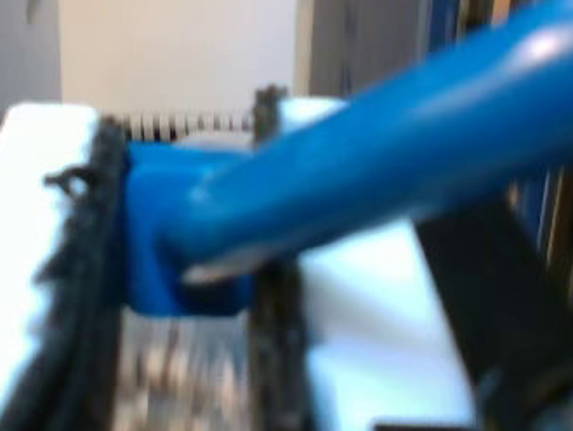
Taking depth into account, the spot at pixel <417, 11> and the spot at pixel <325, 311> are 11.1 inches apart.
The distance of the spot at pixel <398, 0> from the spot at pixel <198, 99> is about 85.4 inches.
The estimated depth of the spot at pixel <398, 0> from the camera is 14.6 inches.
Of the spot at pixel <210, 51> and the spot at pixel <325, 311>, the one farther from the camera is the spot at pixel <210, 51>.
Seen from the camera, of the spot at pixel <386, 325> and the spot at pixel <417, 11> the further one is the spot at pixel <417, 11>.
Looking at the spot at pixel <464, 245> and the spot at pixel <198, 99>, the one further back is the spot at pixel <198, 99>.
